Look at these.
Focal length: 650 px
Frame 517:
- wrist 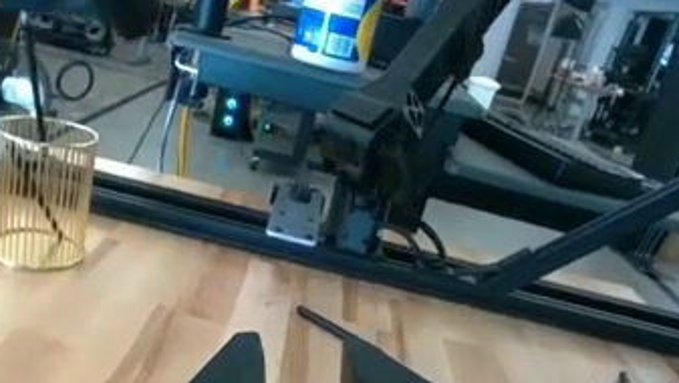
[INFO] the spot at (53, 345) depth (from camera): 39.0 cm
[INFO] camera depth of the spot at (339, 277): 62.2 cm
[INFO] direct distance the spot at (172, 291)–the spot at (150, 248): 7.9 cm
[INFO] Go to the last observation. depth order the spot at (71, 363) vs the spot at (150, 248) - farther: the spot at (150, 248)
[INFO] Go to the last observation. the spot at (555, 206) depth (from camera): 93.6 cm
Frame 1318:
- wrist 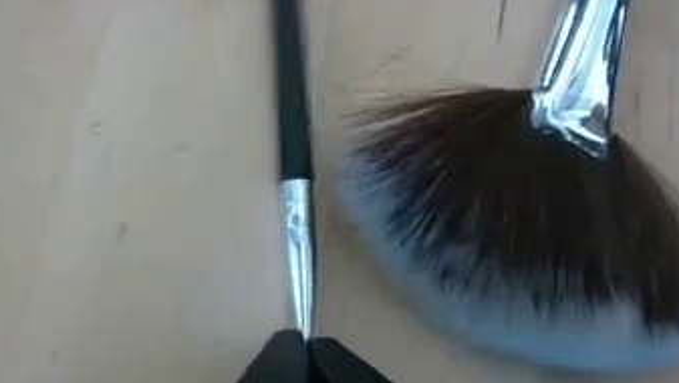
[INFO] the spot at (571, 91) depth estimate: 11.9 cm
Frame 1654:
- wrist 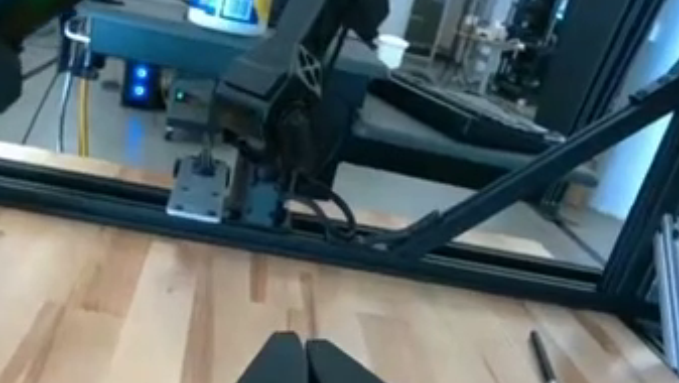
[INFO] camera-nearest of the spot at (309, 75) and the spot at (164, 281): the spot at (164, 281)
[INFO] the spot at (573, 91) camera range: 383.3 cm
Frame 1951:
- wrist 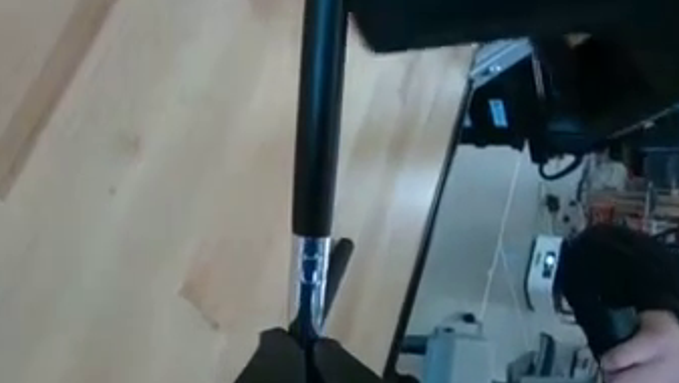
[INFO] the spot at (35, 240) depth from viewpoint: 17.9 cm
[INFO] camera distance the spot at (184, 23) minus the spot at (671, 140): -44.8 cm
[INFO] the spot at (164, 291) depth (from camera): 23.1 cm
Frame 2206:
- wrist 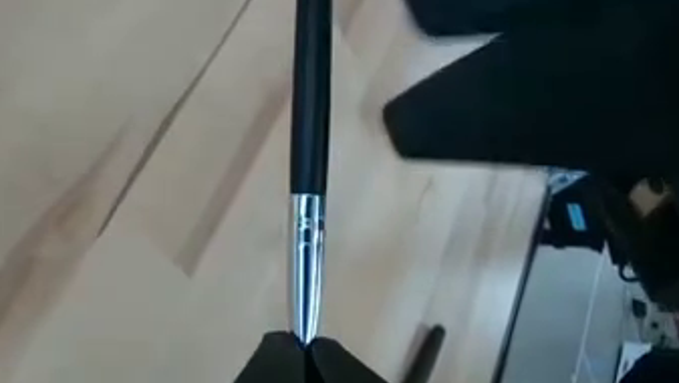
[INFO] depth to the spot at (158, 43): 23.0 cm
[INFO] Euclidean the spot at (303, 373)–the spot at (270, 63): 21.2 cm
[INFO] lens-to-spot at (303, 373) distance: 8.9 cm
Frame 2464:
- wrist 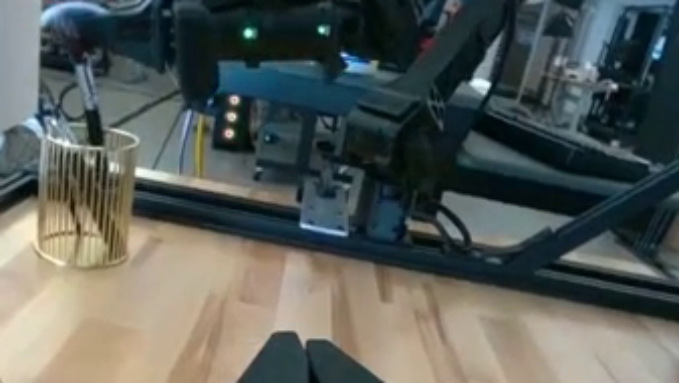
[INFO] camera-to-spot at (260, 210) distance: 69.5 cm
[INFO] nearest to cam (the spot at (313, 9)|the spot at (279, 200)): the spot at (313, 9)
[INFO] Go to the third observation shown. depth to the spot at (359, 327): 50.7 cm
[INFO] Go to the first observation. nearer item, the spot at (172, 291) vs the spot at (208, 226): the spot at (172, 291)
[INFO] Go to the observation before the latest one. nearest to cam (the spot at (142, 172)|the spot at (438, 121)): the spot at (438, 121)
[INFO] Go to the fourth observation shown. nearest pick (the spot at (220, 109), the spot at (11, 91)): the spot at (11, 91)
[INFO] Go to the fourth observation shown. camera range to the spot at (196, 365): 24.8 cm
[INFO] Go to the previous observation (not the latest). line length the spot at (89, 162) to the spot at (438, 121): 12.9 cm
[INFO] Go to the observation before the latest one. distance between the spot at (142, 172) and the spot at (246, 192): 5.5 cm
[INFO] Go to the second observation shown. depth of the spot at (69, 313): 8.7 cm
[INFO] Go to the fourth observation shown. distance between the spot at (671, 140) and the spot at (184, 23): 58.6 cm
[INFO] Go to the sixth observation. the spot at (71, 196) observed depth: 50.5 cm
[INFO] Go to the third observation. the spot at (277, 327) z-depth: 47.3 cm
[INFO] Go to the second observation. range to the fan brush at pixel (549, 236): 11.0 cm
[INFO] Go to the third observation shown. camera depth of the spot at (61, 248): 49.9 cm
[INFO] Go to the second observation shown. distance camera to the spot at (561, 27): 12.3 cm
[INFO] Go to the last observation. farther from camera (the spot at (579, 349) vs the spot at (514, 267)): the spot at (514, 267)
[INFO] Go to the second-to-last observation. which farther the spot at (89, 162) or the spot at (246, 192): the spot at (246, 192)
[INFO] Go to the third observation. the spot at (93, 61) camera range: 89.5 cm
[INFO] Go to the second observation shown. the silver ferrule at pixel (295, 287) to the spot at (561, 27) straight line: 6.7 cm
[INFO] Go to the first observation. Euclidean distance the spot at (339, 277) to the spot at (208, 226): 13.5 cm
